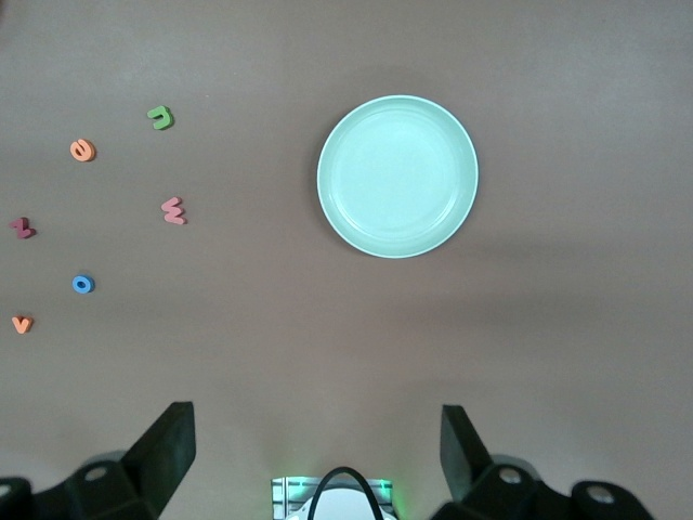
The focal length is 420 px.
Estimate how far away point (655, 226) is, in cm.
55.9
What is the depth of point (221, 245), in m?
0.566
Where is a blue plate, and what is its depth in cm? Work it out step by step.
Pixel: (397, 168)
Edges: (397, 95), (397, 257)
Apparent size = 257 - 95 = 162 px
Physical size ~ 19.8 cm
Distance = focal length * physical size / apparent size = 420 * 19.8 / 162 = 51.3 cm
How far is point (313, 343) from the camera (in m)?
0.607
